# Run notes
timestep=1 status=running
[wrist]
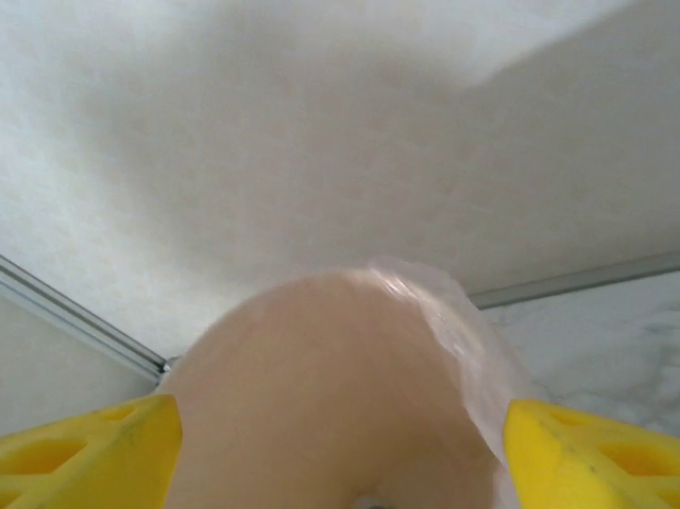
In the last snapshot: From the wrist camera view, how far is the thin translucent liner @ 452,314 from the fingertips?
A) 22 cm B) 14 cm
B
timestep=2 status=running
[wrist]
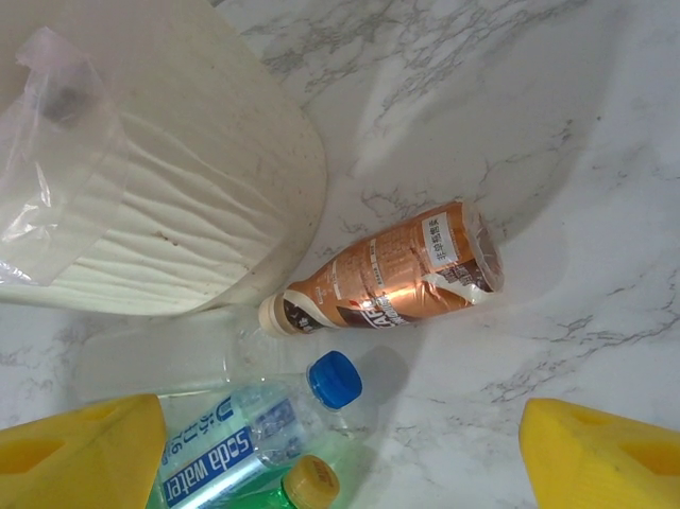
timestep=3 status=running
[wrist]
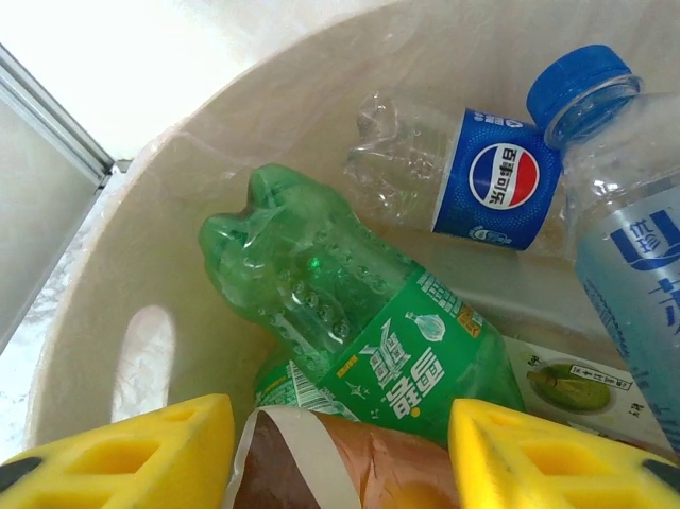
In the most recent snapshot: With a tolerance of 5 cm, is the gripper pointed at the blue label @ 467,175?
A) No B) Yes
A
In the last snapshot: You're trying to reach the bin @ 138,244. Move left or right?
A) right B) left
B
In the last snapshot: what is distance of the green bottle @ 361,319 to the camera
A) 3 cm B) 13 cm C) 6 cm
B
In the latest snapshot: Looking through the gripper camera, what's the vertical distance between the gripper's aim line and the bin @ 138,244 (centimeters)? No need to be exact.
1 cm up
